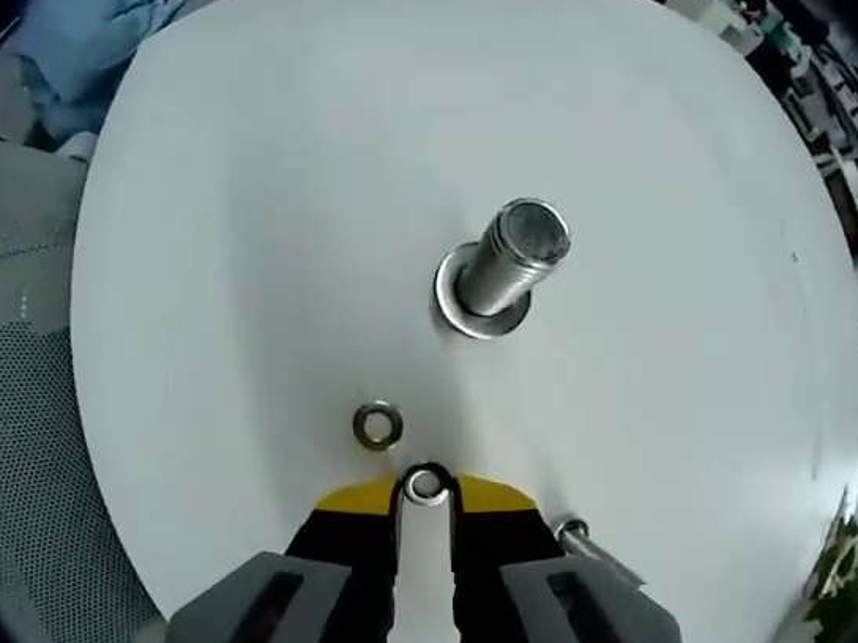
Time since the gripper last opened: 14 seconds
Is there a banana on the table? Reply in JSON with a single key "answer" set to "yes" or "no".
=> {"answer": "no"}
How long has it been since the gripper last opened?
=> It has been 14 seconds since the gripper last opened.
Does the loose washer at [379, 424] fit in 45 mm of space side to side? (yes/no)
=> yes
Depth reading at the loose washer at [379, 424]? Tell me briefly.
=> I'd say 124 mm.
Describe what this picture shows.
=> A gripper with yellow and black fingertips holds a small metal ring over a white round-edged table, with another small ring, a large upright bolt and a smaller bolt nearby.
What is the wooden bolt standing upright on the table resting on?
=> It's metal, not wooden; it stands on the table.
